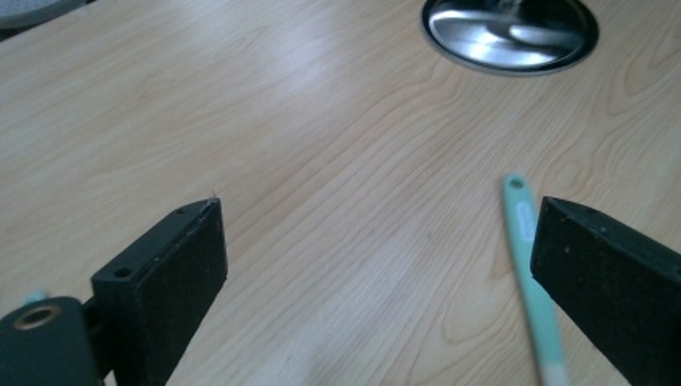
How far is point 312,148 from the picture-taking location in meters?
0.240

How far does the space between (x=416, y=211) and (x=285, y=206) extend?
0.263ft

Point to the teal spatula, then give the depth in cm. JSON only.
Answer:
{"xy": [537, 303], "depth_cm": 17.0}

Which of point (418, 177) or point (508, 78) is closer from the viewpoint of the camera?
point (418, 177)

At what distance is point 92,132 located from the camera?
0.865 feet

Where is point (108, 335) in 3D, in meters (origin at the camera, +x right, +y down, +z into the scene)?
(-0.041, 0.025, 0.061)

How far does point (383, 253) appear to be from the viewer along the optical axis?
0.641 feet

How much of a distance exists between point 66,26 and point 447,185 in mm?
402

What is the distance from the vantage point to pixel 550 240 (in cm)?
8.7

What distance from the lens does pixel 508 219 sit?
0.642ft

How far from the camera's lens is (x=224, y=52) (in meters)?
0.307

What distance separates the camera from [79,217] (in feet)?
0.729

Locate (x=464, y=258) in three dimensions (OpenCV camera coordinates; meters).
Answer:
(0.068, 0.036, 0.190)

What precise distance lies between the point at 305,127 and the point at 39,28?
0.318 m

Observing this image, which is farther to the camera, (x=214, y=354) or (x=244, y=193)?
(x=244, y=193)

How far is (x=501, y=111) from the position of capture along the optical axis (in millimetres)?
247

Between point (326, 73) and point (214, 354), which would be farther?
point (326, 73)

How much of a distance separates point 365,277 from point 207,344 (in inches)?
3.43
